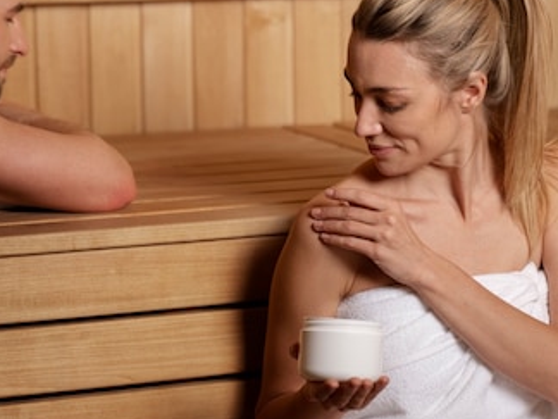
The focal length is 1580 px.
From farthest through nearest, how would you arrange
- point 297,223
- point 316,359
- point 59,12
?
point 59,12 > point 297,223 > point 316,359

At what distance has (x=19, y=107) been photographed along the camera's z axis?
250cm

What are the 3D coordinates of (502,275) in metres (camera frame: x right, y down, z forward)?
(0.28, 0.08, 2.01)

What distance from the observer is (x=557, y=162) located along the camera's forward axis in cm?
210

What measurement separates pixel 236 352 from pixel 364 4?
57 centimetres

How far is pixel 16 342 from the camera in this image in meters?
2.11

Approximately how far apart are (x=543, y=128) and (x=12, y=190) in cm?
73

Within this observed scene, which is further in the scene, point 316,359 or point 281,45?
point 281,45

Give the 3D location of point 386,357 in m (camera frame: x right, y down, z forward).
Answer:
(0.13, 0.18, 1.96)

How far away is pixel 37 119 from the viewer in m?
2.42

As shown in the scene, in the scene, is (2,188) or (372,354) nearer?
(372,354)

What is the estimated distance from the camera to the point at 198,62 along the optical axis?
10.5 feet

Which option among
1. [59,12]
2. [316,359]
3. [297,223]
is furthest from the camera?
[59,12]

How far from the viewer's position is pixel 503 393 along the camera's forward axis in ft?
6.50

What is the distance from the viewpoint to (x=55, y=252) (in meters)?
2.12

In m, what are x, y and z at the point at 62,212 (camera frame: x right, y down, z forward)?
(-0.31, 0.00, 2.26)

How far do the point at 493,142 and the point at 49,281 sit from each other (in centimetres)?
62

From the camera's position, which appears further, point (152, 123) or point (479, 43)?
point (152, 123)

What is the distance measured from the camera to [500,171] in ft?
6.81

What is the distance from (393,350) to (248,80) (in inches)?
54.2

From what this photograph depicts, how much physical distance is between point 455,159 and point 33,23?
1.28 m

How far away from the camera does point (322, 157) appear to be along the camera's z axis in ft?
9.22
